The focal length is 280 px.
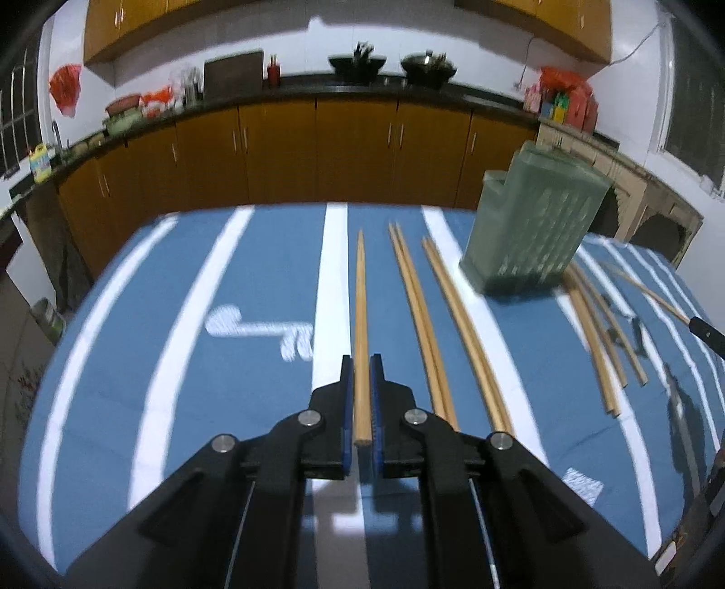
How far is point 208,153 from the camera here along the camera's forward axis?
1.13 meters

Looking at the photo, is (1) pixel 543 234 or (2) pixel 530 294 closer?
(1) pixel 543 234

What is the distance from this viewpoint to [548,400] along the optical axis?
0.17 m

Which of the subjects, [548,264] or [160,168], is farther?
[160,168]

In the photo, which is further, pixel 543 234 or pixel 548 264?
pixel 548 264

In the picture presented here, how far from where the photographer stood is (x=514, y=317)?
0.24 meters

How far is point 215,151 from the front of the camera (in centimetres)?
113.1

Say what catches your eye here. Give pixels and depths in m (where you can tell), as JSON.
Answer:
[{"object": "green perforated utensil holder", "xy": [530, 226], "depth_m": 0.202}, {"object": "blue striped tablecloth", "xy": [253, 290], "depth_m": 0.246}, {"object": "wooden chopstick", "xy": [360, 317]}]

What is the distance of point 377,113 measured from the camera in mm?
1085

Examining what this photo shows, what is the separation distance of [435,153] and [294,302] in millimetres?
1303

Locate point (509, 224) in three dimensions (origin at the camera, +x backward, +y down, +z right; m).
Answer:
(-0.200, -0.058, 0.121)

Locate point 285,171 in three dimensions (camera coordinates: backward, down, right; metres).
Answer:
(-1.267, -0.621, -0.383)

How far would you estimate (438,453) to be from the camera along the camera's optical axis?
2.27 inches

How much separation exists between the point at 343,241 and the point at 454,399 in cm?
20.5

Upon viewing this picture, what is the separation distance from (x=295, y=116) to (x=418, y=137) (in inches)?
23.42

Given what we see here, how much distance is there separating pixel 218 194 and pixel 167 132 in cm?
48.4

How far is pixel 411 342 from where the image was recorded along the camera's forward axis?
0.700ft

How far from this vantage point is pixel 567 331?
224mm
